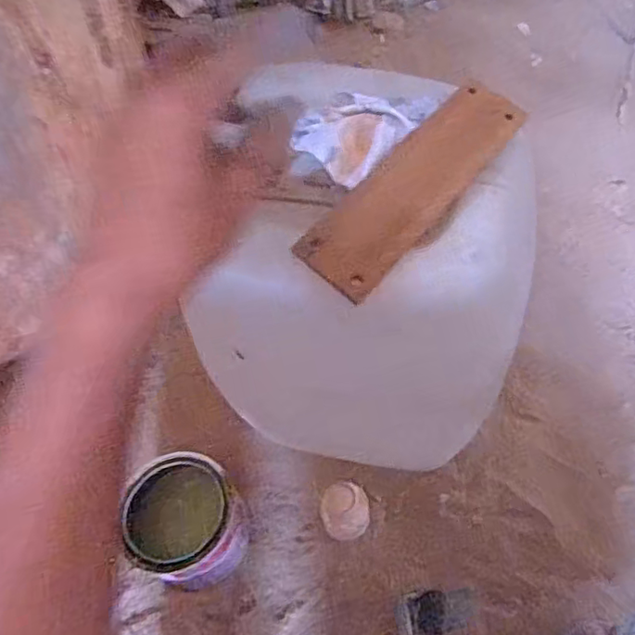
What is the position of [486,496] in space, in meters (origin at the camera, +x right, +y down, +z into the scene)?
(0.202, 0.210, 0.676)

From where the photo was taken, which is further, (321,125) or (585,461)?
(585,461)

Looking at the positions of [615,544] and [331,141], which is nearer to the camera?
[331,141]

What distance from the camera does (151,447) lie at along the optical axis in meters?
0.761

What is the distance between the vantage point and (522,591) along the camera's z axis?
63.0cm

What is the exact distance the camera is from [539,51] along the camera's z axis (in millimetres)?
977

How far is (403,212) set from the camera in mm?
392

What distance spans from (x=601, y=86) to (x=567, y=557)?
0.764 meters

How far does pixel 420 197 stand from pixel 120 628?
561 millimetres

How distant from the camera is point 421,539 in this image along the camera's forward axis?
673 millimetres

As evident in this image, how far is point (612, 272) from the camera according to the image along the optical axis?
78.6cm

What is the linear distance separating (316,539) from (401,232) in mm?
437

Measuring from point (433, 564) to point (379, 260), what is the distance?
0.434m

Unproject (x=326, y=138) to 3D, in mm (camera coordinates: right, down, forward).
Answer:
(8, -123, 395)

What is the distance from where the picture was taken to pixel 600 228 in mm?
811

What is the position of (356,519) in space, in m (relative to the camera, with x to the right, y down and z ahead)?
(0.045, 0.211, 0.625)

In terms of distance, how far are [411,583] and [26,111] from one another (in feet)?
2.067

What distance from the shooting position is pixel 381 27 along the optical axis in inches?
39.27

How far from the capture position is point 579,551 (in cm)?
63.8

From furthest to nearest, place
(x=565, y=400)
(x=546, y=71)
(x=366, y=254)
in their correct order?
(x=546, y=71), (x=565, y=400), (x=366, y=254)

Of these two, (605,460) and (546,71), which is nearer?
(605,460)

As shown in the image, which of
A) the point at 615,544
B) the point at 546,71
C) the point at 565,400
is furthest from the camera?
the point at 546,71

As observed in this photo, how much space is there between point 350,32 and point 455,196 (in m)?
0.730
